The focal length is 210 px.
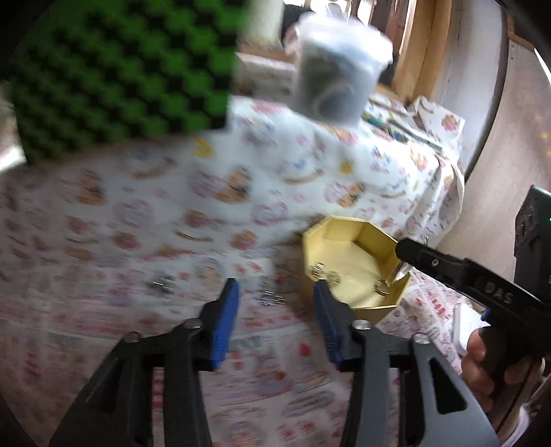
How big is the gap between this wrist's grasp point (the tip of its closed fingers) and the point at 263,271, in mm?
86

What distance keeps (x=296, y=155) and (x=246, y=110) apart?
0.057 metres

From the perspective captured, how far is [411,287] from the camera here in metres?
0.232

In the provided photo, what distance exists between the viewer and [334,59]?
4.96 inches

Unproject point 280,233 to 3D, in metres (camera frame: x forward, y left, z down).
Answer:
(0.234, -0.007, 0.004)

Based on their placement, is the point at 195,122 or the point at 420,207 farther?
the point at 420,207

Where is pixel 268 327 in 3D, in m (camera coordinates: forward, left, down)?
(0.173, 0.005, 0.087)

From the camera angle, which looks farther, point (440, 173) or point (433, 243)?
point (433, 243)

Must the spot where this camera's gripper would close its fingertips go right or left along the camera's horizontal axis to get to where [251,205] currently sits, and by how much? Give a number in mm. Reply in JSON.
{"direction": "left", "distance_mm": 20}

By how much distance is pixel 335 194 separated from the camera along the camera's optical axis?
215mm

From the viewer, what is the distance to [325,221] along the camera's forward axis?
0.759ft

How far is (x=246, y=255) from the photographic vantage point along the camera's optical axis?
0.738ft

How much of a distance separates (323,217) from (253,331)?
0.471 ft

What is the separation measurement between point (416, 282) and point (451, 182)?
0.174 meters

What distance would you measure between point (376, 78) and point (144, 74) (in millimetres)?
194

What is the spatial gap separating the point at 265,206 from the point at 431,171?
237 mm

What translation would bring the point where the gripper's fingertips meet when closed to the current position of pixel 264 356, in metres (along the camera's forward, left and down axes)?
(0.022, 0.008, 0.070)

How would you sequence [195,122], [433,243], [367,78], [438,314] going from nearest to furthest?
[195,122] < [367,78] < [438,314] < [433,243]

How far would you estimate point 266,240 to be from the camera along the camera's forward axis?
0.774 ft

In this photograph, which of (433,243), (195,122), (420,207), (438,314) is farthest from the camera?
(433,243)

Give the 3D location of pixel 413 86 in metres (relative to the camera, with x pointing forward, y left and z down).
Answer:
(0.273, -0.271, -0.280)

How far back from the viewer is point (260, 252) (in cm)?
23.2

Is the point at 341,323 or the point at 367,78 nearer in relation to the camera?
the point at 341,323

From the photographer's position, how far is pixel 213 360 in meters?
0.063

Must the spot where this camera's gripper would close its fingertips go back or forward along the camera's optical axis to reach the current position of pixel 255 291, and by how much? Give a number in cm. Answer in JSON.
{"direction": "forward", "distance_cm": 6.8}

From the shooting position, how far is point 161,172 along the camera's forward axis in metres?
0.142

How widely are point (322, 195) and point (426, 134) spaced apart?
0.790 ft
